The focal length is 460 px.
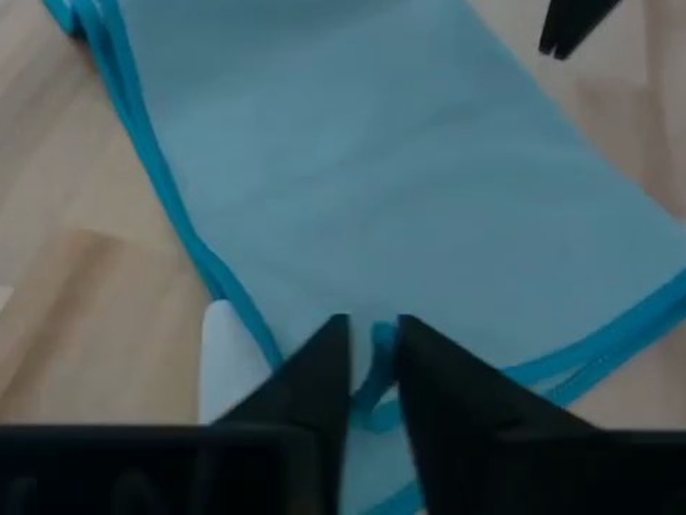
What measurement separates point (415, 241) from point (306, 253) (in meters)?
0.040

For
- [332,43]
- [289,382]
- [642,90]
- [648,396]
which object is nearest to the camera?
[289,382]

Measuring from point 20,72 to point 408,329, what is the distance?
0.187m

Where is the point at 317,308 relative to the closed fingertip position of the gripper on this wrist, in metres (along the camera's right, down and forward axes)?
(-0.017, -0.004, 0.044)

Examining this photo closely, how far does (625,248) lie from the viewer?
0.184 m

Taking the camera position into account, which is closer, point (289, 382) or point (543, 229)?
point (289, 382)

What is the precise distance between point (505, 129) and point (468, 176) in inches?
1.33

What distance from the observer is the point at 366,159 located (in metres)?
0.181

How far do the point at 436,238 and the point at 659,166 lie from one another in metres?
0.121

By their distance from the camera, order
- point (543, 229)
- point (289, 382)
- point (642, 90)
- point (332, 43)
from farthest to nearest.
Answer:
point (642, 90)
point (332, 43)
point (543, 229)
point (289, 382)

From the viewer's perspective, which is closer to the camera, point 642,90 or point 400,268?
point 400,268

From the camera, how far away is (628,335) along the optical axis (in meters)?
0.168

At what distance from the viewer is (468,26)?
0.224 meters

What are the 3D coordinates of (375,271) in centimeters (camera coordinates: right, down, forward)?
(1.1, 0.5, 16.2)

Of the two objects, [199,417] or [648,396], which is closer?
[199,417]

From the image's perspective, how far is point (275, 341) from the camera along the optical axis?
14.6 centimetres

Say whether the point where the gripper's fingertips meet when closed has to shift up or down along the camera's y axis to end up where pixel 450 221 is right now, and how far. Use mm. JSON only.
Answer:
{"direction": "up", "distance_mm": 34}

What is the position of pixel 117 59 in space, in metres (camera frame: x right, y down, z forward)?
(-0.090, -0.079, 0.183)

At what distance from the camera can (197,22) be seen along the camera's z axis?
0.199 metres

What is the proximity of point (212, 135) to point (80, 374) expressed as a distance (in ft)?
0.315

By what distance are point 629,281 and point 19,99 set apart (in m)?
0.245

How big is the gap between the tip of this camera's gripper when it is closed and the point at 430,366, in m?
0.032

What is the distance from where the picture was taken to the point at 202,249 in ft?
0.514

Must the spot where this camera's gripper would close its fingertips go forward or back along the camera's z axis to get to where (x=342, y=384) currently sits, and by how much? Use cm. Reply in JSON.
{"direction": "back", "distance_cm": 3.6}

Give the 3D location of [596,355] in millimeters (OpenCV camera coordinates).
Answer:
(89, 34, 162)

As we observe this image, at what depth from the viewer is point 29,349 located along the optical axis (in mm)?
137

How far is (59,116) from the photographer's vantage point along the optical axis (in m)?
0.175
